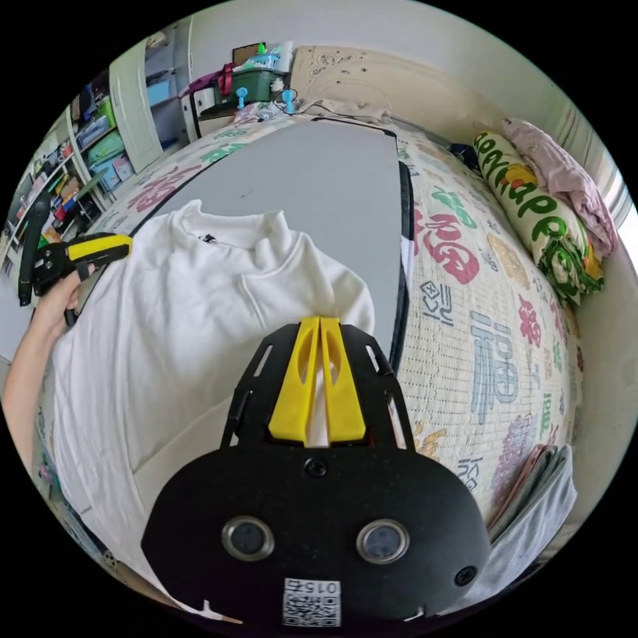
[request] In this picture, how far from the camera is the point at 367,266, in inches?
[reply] 14.6 inches
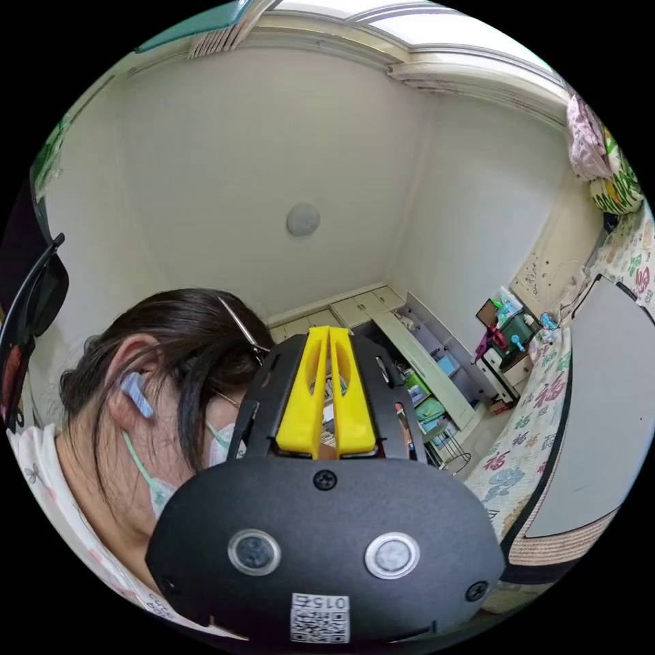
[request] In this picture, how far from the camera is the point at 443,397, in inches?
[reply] 168.6 inches
